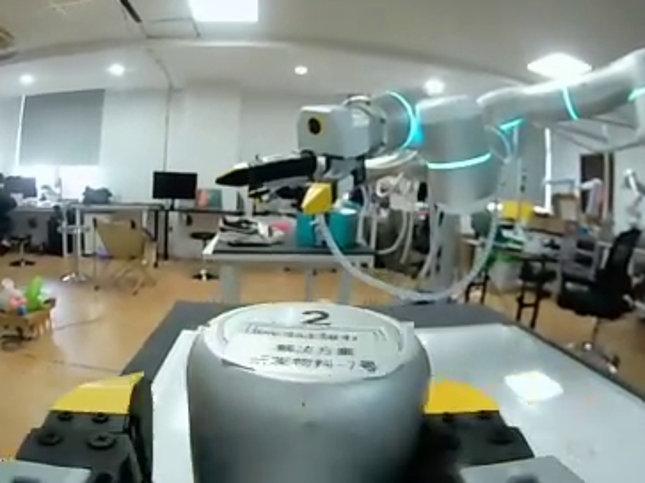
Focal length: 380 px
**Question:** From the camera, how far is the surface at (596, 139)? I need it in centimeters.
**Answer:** Close to 424.3 centimeters.

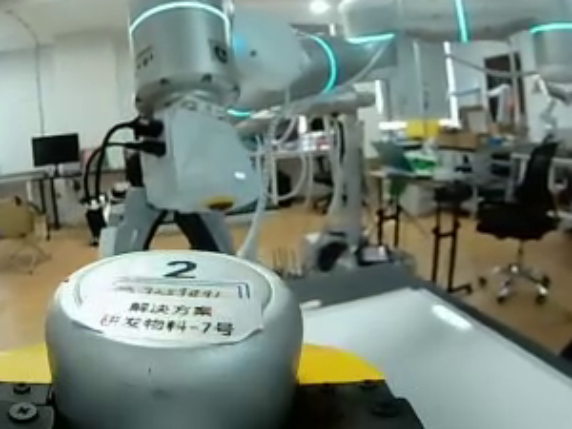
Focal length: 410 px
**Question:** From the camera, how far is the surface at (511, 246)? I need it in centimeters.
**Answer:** Close to 307.1 centimeters.

